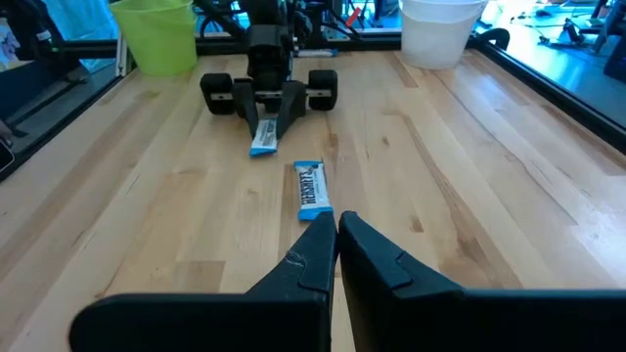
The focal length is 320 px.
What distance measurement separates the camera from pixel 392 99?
0.51 meters

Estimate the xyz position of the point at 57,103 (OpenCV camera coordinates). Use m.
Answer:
(-0.415, -0.122, 0.517)

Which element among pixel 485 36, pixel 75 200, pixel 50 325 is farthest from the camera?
pixel 485 36

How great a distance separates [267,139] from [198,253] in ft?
0.58

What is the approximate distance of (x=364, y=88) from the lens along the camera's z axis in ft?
1.81

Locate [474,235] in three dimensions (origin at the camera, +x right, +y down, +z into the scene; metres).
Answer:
(0.152, 0.053, 0.291)

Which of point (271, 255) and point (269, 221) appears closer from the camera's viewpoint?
point (271, 255)

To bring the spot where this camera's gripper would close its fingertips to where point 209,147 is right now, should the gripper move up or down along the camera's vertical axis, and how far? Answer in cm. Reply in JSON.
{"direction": "up", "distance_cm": 5.8}

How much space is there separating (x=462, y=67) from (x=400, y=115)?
261 mm

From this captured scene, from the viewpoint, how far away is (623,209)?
0.31 m

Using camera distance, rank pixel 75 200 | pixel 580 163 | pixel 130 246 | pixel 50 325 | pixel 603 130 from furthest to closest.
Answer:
pixel 603 130 → pixel 580 163 → pixel 75 200 → pixel 130 246 → pixel 50 325

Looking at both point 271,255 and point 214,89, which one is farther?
point 214,89

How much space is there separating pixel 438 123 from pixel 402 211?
7.75 inches

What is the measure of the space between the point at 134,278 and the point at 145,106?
344 mm

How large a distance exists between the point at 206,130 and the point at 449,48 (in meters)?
0.46

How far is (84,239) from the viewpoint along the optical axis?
29.4cm

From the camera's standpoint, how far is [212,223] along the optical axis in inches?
12.14

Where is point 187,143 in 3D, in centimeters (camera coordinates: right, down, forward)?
(-16.3, -4.5, 42.3)

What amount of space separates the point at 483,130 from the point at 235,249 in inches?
14.34

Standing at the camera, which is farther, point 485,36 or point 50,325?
point 485,36

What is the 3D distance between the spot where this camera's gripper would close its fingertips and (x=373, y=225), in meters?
0.20

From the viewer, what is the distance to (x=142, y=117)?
0.48 metres

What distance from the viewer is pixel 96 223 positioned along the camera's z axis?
1.014ft

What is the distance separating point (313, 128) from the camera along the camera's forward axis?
44.5cm

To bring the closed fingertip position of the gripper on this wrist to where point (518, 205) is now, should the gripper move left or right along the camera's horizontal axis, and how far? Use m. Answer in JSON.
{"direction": "right", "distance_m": 0.201}

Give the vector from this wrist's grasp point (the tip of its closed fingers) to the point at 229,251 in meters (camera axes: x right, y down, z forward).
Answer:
(-0.082, 0.048, 0.173)

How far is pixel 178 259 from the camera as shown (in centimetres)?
27.5
